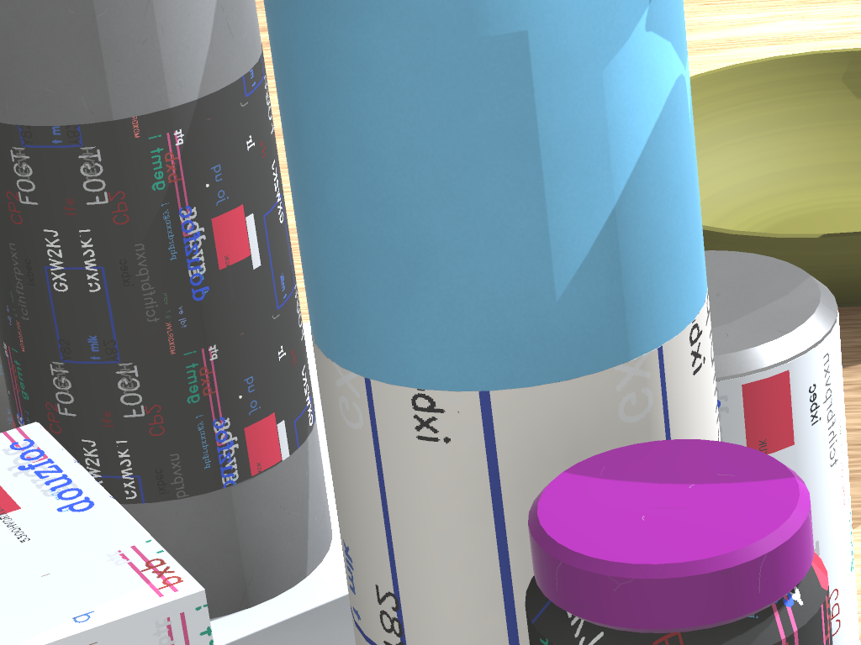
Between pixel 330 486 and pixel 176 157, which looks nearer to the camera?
pixel 176 157

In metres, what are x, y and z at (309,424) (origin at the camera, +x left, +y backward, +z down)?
(0.035, -0.878, 0.030)

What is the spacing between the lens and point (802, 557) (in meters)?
0.58

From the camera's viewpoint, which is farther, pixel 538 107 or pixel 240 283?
pixel 240 283

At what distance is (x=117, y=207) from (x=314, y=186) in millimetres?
195

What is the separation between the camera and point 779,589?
1.874 feet

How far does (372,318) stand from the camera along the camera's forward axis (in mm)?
629

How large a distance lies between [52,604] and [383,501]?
0.20 m

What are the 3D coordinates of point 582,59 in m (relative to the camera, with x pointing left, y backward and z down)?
(-0.030, -0.600, -0.053)

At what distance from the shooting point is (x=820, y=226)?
42.11 inches

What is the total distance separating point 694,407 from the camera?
65.0 cm

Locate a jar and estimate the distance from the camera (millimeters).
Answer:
(676, 551), 567 millimeters

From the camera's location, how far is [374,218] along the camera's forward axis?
2.024 feet

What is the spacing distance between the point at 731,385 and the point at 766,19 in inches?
22.87

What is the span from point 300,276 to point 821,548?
0.37 m

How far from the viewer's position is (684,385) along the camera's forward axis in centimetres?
64.5

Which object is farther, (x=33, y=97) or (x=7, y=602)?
(x=33, y=97)

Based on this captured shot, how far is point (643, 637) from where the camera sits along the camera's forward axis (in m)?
0.57
